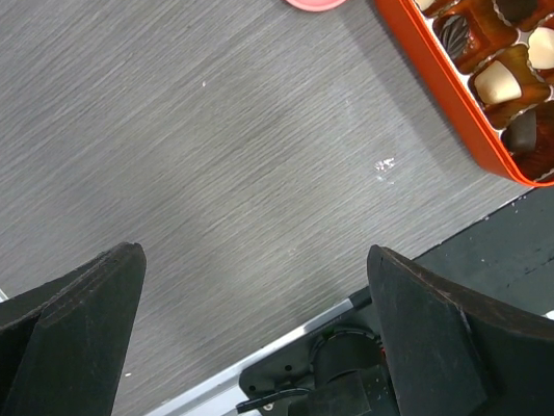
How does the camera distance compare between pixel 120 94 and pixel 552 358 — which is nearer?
pixel 552 358

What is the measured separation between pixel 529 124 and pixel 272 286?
232 millimetres

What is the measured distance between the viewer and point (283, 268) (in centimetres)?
35.5

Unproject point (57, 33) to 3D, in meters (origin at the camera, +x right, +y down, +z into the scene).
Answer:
(-0.173, -0.138, 0.312)

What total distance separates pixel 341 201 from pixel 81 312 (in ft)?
0.867

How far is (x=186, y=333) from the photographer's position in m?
0.375

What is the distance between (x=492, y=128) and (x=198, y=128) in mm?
213

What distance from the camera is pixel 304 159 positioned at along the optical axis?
1.084 ft

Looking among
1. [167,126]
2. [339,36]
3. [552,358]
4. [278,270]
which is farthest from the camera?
[278,270]

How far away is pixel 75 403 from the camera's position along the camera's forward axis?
0.304 feet

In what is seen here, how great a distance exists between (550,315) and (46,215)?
1.456ft

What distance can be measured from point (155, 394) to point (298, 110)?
0.299 meters

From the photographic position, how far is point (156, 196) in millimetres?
342

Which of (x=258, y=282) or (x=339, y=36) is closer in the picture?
(x=339, y=36)

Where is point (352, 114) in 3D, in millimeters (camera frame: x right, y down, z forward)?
(59, -73, 320)

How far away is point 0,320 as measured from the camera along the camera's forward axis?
2.96 inches

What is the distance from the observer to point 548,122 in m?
0.289

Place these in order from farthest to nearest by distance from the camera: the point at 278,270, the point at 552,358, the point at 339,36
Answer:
the point at 278,270 → the point at 339,36 → the point at 552,358

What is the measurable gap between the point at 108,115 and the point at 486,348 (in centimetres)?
32.4

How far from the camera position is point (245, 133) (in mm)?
327

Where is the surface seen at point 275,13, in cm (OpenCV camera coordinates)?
(-0.1, -14.7, 30.3)

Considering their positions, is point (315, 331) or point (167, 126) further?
point (315, 331)

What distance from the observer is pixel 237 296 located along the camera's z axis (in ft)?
1.192
